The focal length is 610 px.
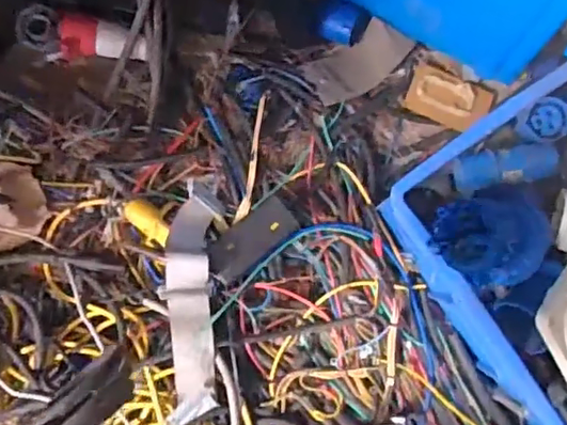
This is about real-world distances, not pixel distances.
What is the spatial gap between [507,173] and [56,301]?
0.607m

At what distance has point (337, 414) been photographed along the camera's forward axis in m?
0.814

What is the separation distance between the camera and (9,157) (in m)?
0.874

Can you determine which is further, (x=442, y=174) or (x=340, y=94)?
(x=340, y=94)

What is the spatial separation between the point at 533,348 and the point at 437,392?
20.3cm

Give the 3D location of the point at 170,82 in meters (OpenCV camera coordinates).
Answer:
(-0.157, -0.183, 0.872)

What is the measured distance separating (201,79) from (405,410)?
0.542 m

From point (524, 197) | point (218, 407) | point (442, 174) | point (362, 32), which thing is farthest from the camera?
point (362, 32)

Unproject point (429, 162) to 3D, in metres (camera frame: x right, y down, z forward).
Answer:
(0.168, -0.056, 0.681)

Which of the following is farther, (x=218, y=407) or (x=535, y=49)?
(x=218, y=407)

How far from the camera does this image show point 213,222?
0.826 m

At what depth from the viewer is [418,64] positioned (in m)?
0.918

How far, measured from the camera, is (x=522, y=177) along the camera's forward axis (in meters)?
0.656

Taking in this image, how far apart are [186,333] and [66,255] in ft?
0.653

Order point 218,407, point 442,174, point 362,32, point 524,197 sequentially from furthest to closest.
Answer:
point 362,32
point 218,407
point 442,174
point 524,197

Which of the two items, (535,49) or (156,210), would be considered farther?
(156,210)

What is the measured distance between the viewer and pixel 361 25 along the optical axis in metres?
0.863

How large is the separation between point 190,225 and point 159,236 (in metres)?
0.046

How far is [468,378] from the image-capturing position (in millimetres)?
821

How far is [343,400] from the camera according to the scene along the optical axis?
0.824 meters

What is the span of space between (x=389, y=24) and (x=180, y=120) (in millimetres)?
321

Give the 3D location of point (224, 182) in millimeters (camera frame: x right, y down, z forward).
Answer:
(-78, -42, 844)

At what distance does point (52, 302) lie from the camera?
2.780ft
